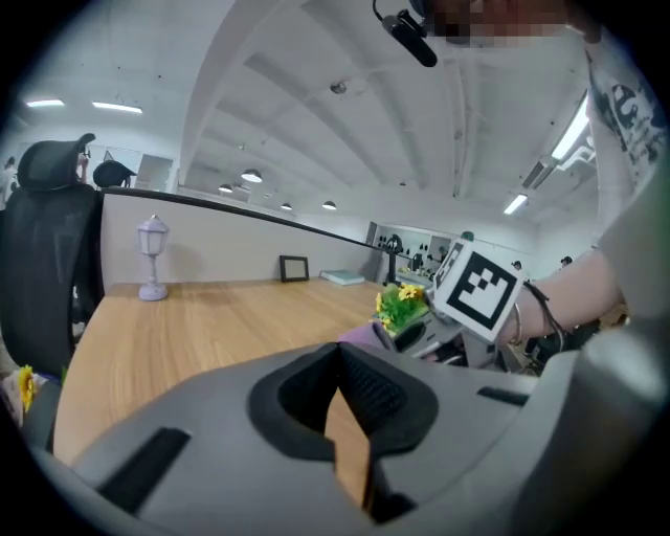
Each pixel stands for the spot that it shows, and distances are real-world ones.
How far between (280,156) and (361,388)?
18.451ft

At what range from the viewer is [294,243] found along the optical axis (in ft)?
2.291

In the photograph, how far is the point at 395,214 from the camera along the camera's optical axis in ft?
17.920

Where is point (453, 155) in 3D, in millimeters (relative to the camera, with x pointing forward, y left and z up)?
(2514, -2543, 2345)

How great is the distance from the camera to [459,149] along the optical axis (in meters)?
2.252

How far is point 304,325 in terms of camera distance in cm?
35.9

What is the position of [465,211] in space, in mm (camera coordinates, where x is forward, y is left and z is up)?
(4114, -4188, 1688)

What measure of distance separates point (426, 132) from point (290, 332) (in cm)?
405.1

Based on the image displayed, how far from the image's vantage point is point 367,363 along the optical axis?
7.5 centimetres

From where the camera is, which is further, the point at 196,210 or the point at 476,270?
the point at 196,210

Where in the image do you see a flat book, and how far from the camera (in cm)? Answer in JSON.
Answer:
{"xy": [342, 277], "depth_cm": 86.0}

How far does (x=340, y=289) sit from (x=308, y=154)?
4.740m

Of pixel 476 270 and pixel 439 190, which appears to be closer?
pixel 476 270

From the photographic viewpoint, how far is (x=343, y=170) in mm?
4899

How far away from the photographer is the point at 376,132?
114.98 inches

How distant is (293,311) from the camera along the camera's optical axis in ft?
1.362

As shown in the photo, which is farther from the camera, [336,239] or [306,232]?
[336,239]

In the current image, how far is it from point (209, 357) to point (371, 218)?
626.1cm
